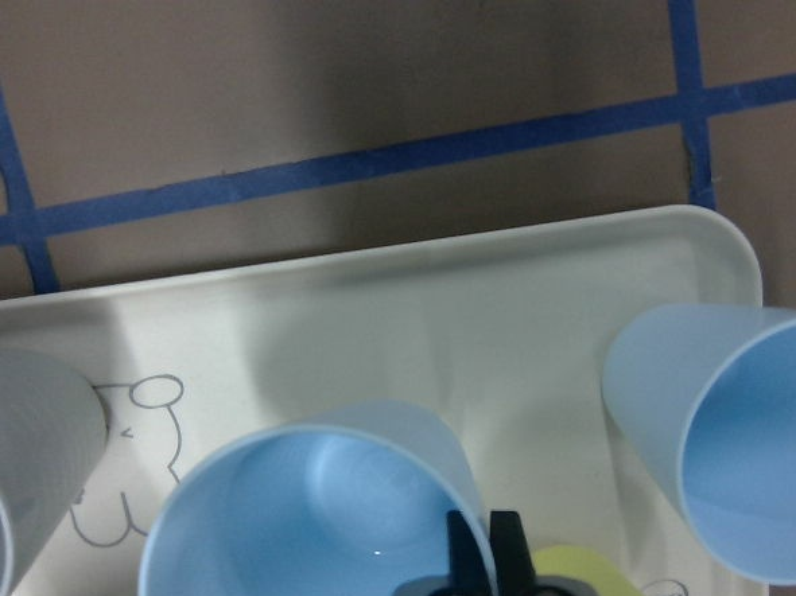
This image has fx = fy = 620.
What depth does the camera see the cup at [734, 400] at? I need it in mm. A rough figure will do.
The camera is 237 mm from the cup at [734, 400].

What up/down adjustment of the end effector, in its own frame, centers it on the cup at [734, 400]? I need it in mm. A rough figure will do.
About 20 mm up.

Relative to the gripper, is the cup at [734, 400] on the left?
no

